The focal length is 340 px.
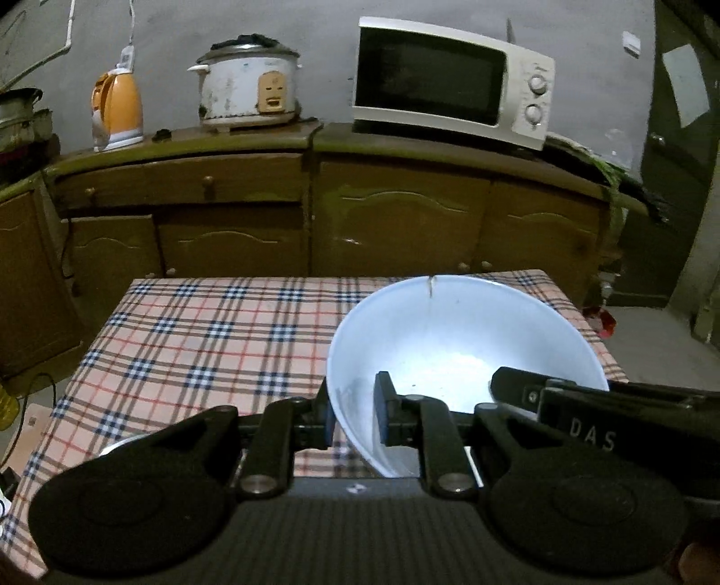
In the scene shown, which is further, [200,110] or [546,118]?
[200,110]

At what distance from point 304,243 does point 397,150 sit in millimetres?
283

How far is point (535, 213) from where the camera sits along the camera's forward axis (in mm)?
671

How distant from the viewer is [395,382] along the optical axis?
177 millimetres

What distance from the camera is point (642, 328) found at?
1.347 m

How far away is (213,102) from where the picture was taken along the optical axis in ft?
2.147

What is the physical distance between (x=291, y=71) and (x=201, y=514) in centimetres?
92.4

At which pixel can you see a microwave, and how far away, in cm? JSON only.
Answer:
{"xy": [450, 81], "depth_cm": 58.2}

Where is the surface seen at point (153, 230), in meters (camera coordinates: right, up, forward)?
(-0.491, 0.184, 0.679)

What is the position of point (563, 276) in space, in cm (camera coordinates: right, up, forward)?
(53.3, 8.2, 76.2)

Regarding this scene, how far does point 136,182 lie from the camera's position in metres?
0.603

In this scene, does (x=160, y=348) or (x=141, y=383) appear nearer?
(x=141, y=383)

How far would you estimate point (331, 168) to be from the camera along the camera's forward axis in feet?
2.062

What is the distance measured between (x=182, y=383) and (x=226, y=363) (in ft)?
0.220

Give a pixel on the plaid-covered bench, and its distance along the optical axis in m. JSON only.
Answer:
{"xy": [203, 333], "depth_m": 0.471}

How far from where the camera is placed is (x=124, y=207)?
648mm

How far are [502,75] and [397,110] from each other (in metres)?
0.259

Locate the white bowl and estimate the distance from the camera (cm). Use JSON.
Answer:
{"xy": [459, 342], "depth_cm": 18.6}

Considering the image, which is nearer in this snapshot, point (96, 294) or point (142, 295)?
point (142, 295)

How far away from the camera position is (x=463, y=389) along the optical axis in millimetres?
177
